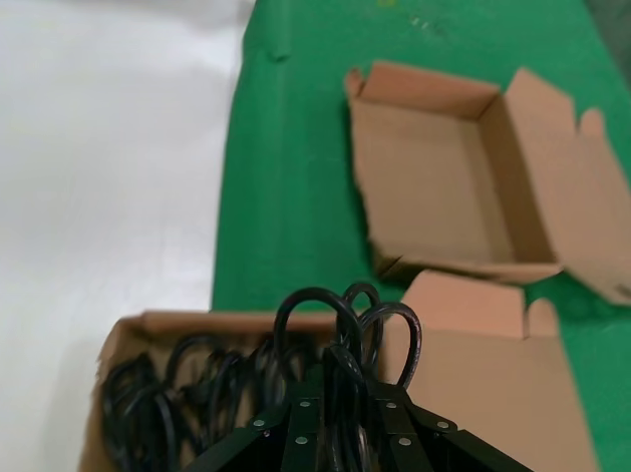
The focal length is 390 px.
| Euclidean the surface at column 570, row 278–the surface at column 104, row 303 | 497 mm |
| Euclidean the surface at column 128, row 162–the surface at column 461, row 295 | 344 mm |
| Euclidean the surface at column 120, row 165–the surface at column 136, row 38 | 181 mm |
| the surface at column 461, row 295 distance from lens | 351 mm |
